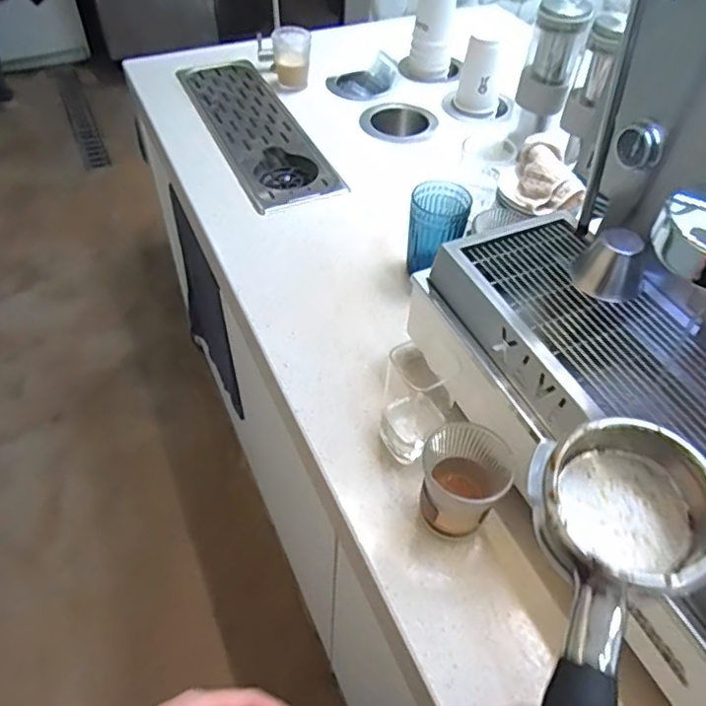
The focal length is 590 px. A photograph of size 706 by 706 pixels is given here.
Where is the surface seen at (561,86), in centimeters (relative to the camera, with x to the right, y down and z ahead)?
(32.9, -42.1, 92.5)

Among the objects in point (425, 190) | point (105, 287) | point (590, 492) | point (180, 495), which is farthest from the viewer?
point (105, 287)

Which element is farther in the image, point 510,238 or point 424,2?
point 424,2

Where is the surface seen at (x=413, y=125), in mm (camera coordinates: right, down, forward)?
(112, -421, 1086)

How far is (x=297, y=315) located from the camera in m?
0.78

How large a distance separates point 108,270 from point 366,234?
1.38 metres

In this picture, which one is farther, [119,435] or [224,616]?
[119,435]

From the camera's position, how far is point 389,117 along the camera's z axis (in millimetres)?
1100

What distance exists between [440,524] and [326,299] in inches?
14.21

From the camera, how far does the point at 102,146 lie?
7.695ft

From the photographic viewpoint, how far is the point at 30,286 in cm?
192.6

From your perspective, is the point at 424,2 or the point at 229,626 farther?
the point at 229,626

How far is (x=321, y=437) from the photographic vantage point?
2.180 ft

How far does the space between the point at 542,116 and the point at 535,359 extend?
0.61 meters

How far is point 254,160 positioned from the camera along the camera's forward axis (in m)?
1.00

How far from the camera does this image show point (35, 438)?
5.173 feet

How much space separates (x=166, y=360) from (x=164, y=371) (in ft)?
0.12

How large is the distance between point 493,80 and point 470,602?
92.0cm

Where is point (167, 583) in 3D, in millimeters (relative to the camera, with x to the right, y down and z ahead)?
(-422, 523, 1332)

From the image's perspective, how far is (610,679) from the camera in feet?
0.73

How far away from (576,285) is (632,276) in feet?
0.17

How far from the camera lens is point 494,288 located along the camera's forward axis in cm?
58.5

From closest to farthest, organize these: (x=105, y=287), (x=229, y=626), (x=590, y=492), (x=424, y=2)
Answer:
(x=590, y=492) < (x=424, y=2) < (x=229, y=626) < (x=105, y=287)
